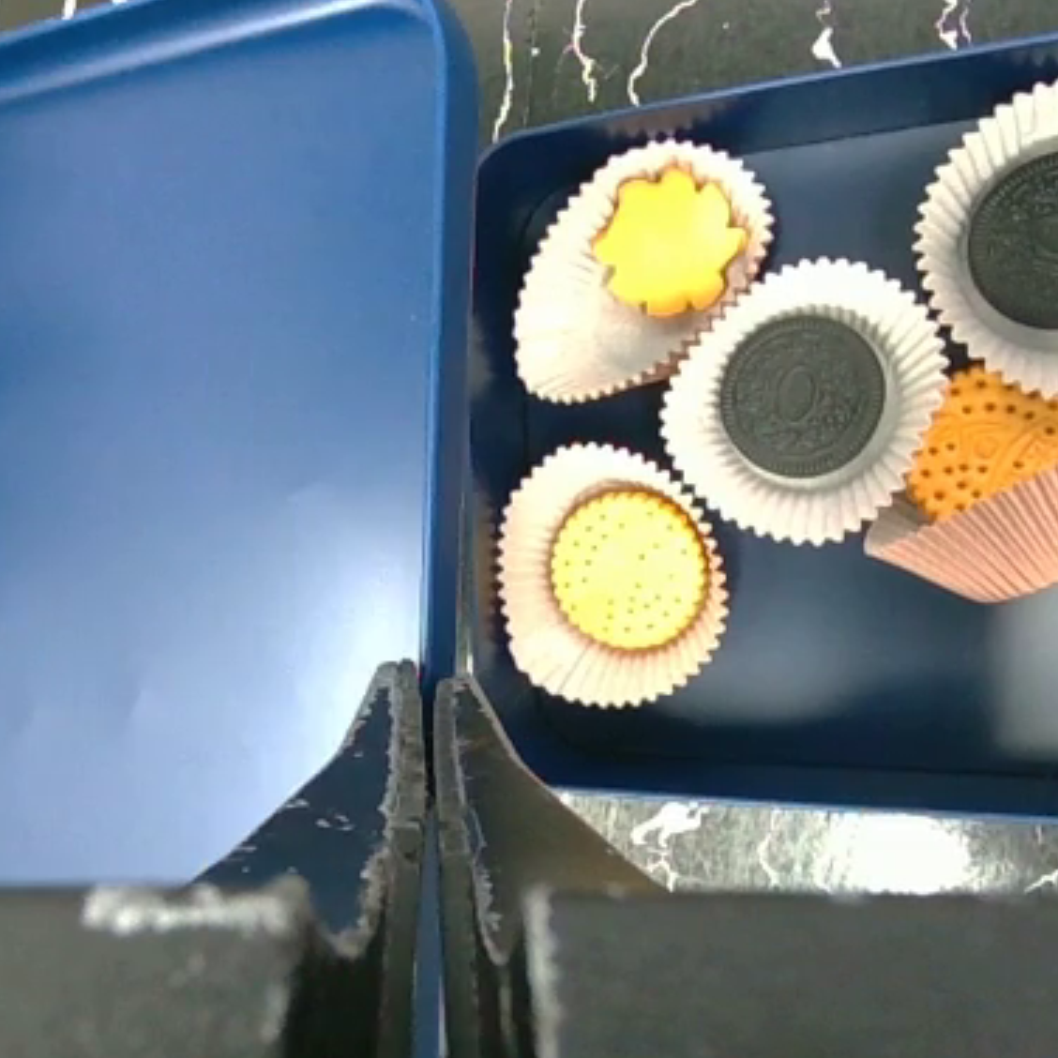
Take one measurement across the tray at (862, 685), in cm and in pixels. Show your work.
True span ≈ 19.0 cm
Edge pixels: (847, 71), (855, 805)
Span in pixels = √((855 - 847)² + (805 - 71)²) = 734 px
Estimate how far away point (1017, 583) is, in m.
0.268
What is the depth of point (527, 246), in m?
0.337
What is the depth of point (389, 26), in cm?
16.5
